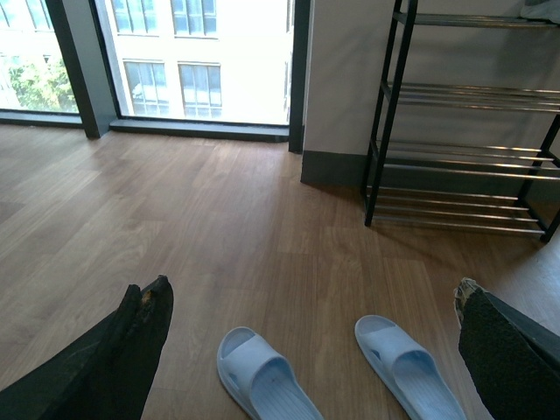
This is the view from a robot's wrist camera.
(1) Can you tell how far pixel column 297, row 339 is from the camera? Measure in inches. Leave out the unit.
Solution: 26.4
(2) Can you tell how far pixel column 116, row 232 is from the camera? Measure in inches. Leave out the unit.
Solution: 36.8
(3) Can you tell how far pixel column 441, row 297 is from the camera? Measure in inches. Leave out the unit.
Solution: 29.9
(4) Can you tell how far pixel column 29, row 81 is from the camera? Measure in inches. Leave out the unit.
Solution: 64.4
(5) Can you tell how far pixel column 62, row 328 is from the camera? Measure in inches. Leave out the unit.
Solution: 26.8
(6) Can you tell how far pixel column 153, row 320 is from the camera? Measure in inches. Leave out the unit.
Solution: 3.3
